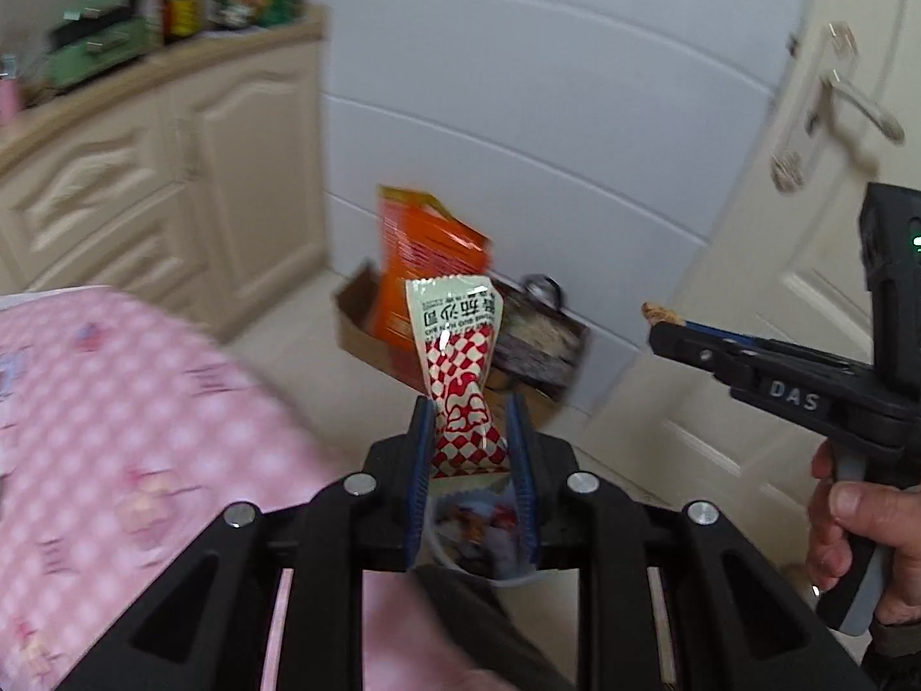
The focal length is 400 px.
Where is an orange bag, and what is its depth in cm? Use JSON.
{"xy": [425, 241], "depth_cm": 89.5}
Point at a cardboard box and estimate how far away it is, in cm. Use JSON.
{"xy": [354, 303], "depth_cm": 101.6}
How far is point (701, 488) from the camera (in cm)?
79.2
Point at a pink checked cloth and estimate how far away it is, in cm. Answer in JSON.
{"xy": [192, 446], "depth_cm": 15.8}
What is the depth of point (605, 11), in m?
0.469
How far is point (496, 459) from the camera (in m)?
0.114
